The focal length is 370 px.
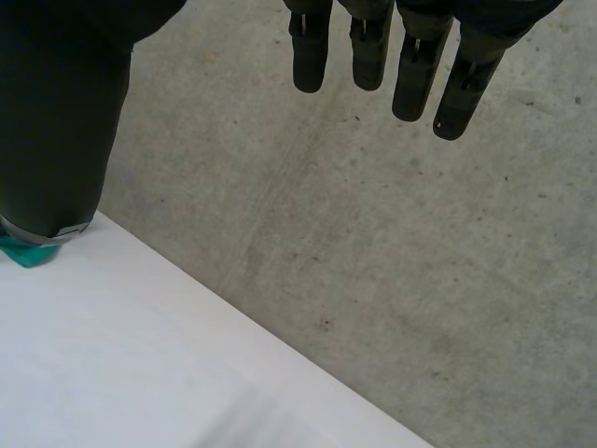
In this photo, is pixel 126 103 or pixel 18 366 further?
pixel 126 103

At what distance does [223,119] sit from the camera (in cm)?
73.5

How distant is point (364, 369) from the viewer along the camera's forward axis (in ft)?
2.148

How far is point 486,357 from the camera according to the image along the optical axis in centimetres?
59.6

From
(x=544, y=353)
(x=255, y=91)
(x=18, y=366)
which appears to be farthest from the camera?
(x=255, y=91)

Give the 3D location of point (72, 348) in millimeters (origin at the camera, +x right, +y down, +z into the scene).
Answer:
(-249, 142, 406)

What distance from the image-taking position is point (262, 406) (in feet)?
1.582

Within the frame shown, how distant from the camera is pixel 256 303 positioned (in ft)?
2.347

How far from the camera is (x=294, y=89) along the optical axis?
0.692m

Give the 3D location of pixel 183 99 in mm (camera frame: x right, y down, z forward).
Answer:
(-233, -253, 762)

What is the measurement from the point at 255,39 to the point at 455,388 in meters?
0.731

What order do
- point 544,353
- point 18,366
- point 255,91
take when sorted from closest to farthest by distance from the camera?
point 18,366 < point 544,353 < point 255,91

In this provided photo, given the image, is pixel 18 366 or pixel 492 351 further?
pixel 492 351

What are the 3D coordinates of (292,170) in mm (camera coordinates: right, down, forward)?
(-5, -95, 693)

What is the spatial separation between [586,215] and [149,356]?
0.660m

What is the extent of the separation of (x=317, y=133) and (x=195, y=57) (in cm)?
31.3

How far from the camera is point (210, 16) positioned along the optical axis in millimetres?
743

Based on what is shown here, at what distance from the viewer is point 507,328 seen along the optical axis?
23.11 inches

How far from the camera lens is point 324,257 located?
0.676 meters

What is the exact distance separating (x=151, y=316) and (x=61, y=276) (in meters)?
0.138

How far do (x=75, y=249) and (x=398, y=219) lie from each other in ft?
1.807

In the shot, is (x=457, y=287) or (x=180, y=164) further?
(x=180, y=164)

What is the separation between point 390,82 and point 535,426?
60.9 centimetres
